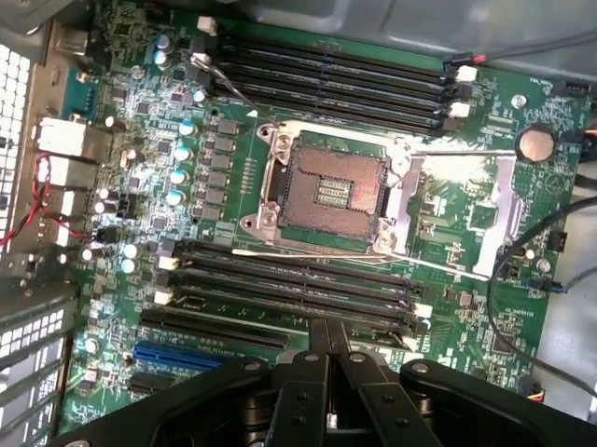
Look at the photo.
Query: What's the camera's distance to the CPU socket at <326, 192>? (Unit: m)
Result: 0.220
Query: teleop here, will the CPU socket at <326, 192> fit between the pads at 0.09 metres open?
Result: yes
